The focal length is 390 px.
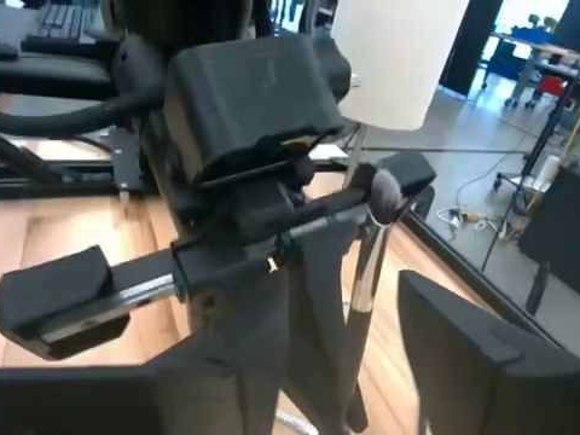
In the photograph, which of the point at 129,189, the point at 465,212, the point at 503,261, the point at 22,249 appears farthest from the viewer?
the point at 465,212

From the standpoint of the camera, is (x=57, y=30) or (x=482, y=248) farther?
(x=482, y=248)

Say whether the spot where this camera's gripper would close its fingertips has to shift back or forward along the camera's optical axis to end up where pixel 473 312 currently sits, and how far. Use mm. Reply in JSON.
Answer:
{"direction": "back", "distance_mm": 32}

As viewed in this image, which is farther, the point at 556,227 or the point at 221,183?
the point at 556,227

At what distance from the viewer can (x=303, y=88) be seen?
0.119 m

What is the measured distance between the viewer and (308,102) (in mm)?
119

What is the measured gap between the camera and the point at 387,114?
1.690 ft

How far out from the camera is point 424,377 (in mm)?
86

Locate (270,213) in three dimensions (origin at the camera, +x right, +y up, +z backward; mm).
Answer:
(-7, 2, -152)

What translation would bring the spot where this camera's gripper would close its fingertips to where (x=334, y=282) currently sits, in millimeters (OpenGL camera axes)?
(2, -7, -49)

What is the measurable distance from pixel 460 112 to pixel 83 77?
16.728 ft

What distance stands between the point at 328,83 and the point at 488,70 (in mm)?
5483

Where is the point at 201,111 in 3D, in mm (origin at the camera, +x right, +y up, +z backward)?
(-25, 30, -111)

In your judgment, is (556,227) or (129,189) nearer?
(129,189)

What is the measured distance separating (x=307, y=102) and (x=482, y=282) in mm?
496

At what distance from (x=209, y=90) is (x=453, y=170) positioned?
352.3cm

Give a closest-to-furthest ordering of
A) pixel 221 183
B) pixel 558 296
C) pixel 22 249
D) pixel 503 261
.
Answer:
pixel 221 183 → pixel 22 249 → pixel 558 296 → pixel 503 261

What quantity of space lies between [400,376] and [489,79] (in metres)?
5.307

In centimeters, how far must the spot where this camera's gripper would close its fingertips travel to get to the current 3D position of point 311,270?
4.5

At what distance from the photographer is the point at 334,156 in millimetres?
787

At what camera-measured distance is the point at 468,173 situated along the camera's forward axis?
130.24 inches

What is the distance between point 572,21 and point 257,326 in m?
3.273

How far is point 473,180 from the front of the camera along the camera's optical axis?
10.484 feet

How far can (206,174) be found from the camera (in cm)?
12.8

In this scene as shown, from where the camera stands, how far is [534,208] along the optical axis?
244.5 centimetres

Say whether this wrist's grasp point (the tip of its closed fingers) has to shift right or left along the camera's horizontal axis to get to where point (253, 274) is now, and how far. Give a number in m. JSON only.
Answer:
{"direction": "left", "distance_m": 0.030}

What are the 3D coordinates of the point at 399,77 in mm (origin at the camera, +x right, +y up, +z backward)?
(141, 179, -495)
